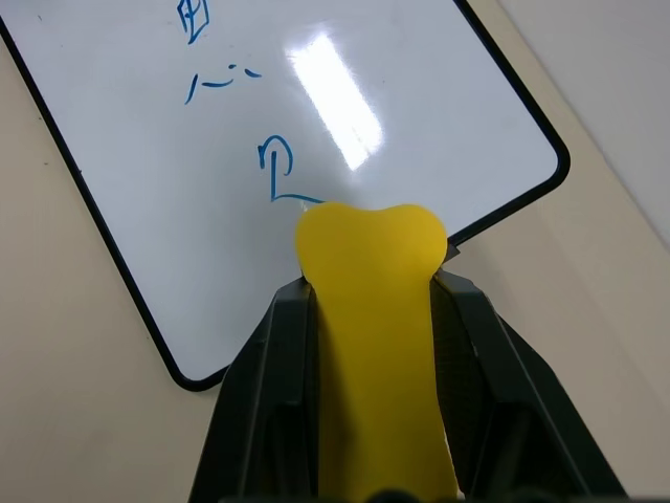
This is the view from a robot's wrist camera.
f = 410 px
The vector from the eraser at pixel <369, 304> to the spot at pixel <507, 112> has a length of fourteen centimetres.
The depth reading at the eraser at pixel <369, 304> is nine centimetres.
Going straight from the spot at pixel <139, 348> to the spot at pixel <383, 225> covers fifteen centimetres.
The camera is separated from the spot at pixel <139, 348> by nineteen centimetres.
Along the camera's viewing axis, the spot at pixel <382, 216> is nine centimetres out.
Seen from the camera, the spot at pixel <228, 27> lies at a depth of twenty centimetres.
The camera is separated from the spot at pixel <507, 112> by eighteen centimetres.
